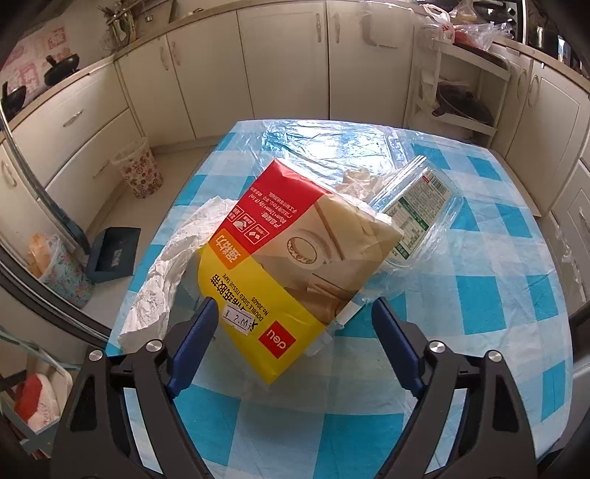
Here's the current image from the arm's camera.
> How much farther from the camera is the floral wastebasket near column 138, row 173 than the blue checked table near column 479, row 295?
Looks like 70.8 cm.
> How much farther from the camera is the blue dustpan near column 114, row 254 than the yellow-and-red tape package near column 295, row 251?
Looks like 61.2 cm.
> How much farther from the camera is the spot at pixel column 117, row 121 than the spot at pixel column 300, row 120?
Looks like 48.5 cm.
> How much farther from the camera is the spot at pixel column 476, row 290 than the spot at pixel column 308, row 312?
Looks like 4.5 cm.
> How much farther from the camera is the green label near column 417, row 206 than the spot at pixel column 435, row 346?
Looks like 6.5 cm.
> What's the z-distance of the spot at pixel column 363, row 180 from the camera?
The depth is 15.9 cm.
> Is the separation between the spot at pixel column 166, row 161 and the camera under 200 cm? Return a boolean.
True
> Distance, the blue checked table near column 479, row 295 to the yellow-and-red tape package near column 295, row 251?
It comes to 17.4 cm.
